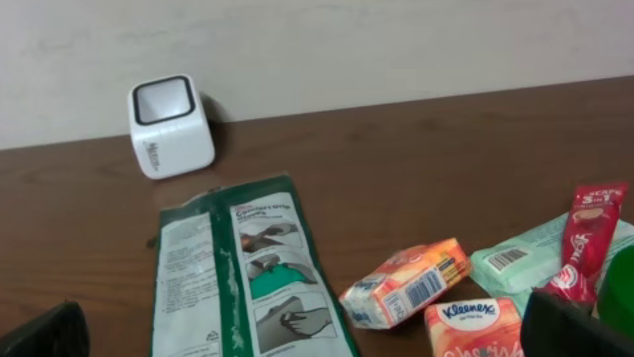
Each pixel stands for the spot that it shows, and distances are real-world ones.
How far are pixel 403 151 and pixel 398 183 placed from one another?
66 mm

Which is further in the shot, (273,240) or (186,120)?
(186,120)

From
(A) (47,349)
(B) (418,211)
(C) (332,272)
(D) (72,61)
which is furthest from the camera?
(D) (72,61)

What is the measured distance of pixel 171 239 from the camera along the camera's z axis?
39.2 cm

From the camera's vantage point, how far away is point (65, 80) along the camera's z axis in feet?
2.00

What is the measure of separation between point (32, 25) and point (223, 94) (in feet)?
0.90

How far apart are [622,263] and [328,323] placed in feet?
0.54

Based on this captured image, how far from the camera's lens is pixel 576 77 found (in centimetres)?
59.0

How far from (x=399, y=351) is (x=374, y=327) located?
1.03 inches

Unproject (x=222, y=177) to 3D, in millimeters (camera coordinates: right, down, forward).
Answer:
(-111, -2, 496)

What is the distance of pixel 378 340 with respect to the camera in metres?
0.28

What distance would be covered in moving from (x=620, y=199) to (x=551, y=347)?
28.5cm

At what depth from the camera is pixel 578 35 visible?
56.0 centimetres

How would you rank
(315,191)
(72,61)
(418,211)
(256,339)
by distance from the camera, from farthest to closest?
(72,61), (315,191), (418,211), (256,339)

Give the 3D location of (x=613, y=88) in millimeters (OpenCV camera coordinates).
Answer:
(378, -115, 563)

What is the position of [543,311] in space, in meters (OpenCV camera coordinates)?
(0.046, 0.027, 0.090)

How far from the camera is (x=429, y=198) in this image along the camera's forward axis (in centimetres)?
41.3

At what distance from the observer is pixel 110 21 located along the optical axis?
0.56 meters

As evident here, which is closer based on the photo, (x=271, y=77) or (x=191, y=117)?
(x=191, y=117)

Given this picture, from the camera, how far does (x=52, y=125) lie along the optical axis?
650 millimetres

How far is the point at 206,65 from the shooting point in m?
0.59

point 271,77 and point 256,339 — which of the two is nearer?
point 256,339

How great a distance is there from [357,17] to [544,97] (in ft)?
0.86
